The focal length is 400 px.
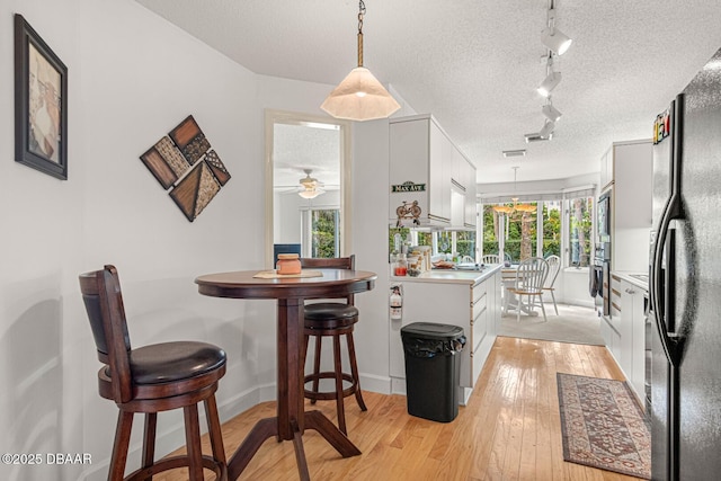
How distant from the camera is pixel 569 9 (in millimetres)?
2104

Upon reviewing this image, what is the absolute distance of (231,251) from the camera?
8.84 ft

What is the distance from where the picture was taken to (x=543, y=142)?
4984 mm

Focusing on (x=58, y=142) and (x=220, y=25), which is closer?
(x=58, y=142)

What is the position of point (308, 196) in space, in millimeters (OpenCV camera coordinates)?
(-967, -811, 7316)

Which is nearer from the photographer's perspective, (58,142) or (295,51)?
(58,142)

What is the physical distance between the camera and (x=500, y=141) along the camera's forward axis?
4938mm

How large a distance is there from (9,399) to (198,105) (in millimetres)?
1793

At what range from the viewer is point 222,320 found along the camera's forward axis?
2615 mm

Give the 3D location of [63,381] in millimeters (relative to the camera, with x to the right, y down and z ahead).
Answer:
(-1222, 580, 1631)

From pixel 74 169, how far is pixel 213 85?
1137mm

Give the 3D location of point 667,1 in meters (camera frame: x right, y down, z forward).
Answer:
(1.58, -1.23, 2.04)

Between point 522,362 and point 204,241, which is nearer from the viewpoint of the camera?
point 204,241

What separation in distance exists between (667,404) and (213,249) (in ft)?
7.78

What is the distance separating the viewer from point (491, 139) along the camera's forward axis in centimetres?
482

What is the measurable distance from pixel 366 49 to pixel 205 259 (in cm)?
169

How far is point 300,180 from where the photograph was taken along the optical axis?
7316 millimetres

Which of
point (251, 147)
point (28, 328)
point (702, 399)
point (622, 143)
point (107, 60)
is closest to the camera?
point (702, 399)

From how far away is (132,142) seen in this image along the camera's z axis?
2.03 m

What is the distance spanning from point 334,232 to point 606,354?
6128mm

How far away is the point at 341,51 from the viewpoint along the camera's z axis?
8.41 ft

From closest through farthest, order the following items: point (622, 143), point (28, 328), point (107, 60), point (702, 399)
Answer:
point (702, 399), point (28, 328), point (107, 60), point (622, 143)

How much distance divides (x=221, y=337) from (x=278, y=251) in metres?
2.46
